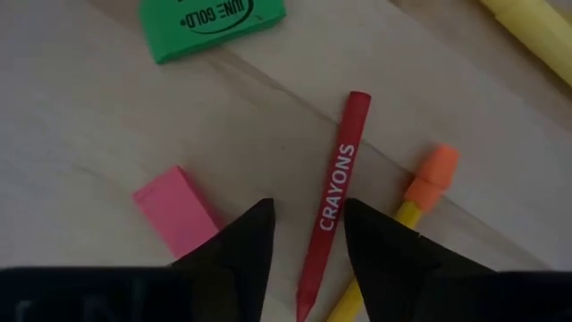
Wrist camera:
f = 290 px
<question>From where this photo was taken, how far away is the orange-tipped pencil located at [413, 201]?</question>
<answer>The depth is 0.103 m.</answer>
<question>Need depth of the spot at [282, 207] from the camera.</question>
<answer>Roughly 0.109 m.</answer>
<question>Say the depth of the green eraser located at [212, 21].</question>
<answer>Around 0.096 m.</answer>
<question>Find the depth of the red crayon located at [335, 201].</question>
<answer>0.103 m, roughly.</answer>
